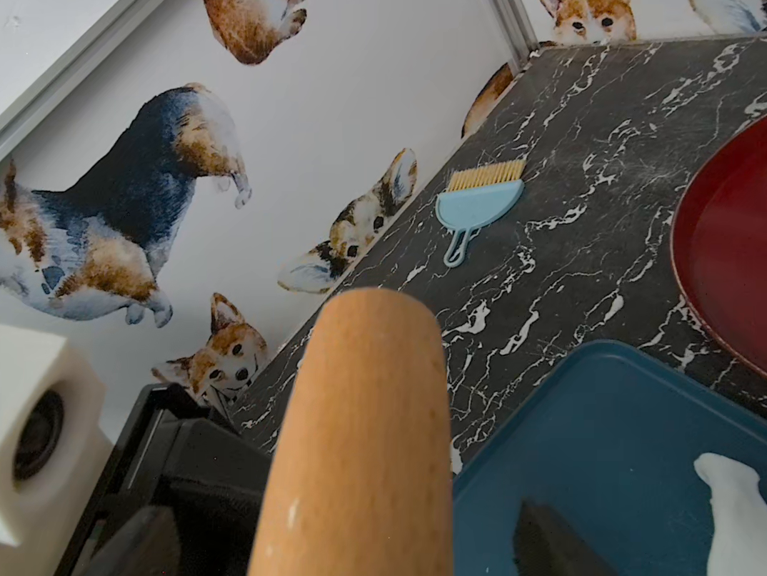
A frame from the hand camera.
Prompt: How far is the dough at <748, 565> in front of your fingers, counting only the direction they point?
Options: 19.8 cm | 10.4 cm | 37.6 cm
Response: 10.4 cm

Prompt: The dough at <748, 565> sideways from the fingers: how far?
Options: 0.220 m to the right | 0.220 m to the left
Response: 0.220 m to the right

